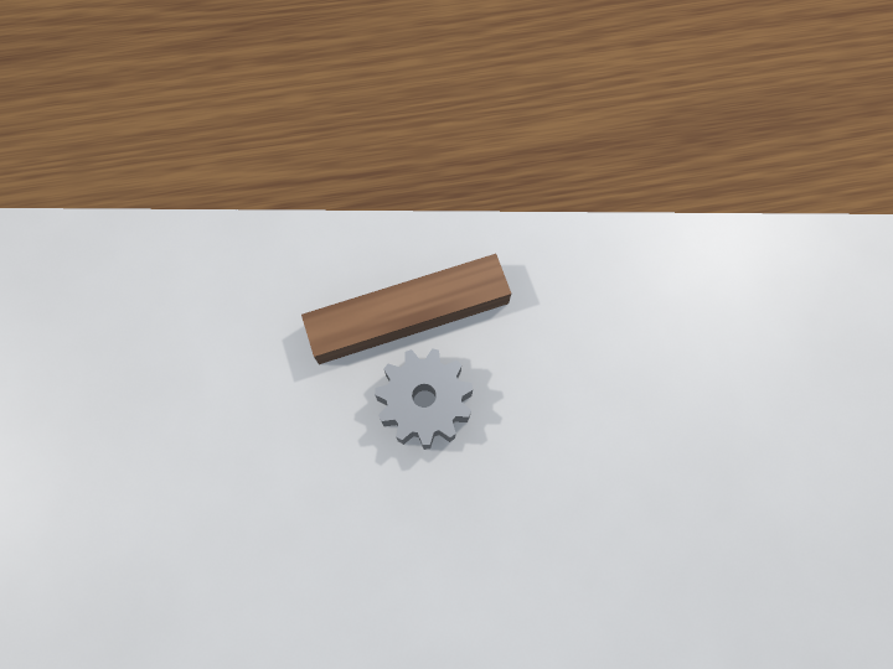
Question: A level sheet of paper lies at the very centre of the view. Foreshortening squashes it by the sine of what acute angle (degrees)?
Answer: Approx. 74 deg.

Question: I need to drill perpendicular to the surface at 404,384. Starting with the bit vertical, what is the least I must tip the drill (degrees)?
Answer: Approx. 0 deg.

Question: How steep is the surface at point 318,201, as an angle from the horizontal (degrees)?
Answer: Approx. 0 deg.

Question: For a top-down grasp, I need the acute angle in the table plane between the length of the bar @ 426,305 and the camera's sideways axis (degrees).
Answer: Approx. 19 deg.

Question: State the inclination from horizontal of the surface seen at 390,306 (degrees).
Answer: Approx. 0 deg.

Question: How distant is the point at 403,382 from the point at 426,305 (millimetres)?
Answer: Approx. 33 mm.

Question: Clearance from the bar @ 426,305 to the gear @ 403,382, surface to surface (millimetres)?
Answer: Approx. 10 mm.

